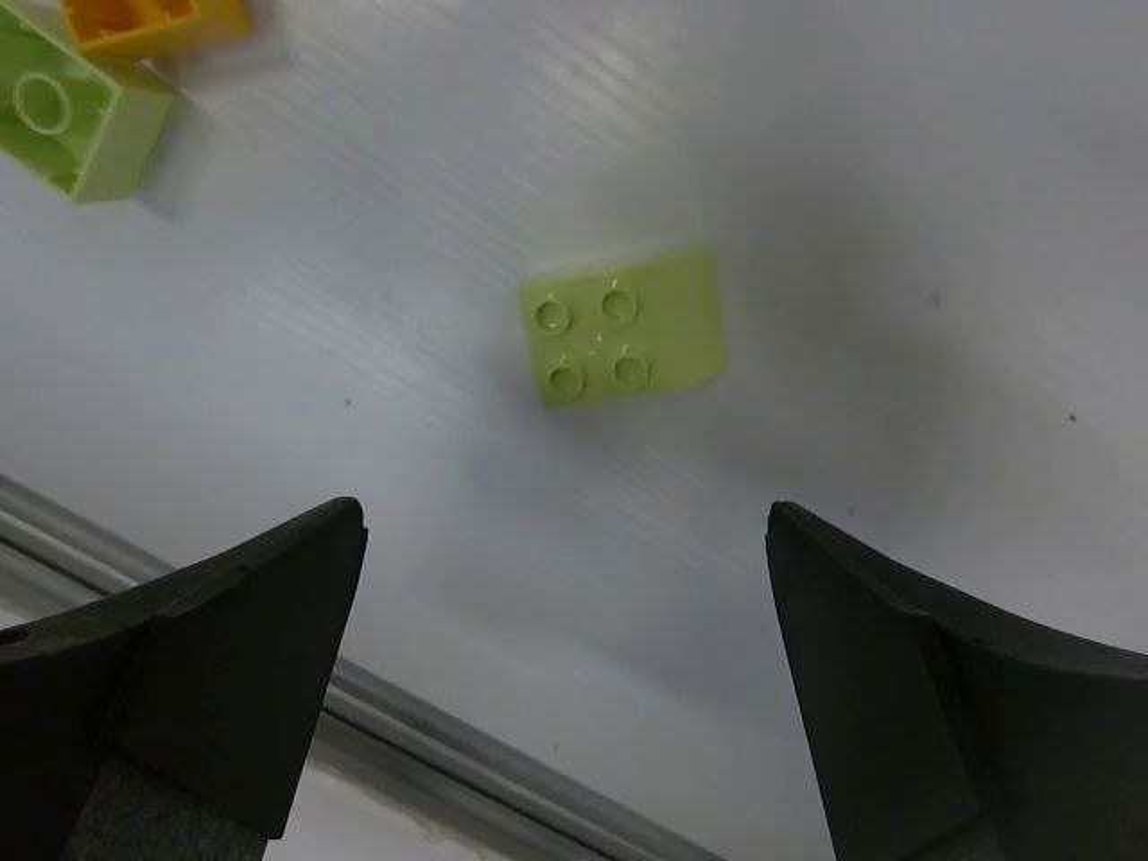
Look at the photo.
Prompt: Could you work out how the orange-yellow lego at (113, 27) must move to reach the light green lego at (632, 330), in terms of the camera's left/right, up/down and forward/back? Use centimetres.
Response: Right: 11.8 cm, down: 6.6 cm, forward: 1.7 cm.

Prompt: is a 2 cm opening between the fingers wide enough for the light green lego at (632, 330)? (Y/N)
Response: N.

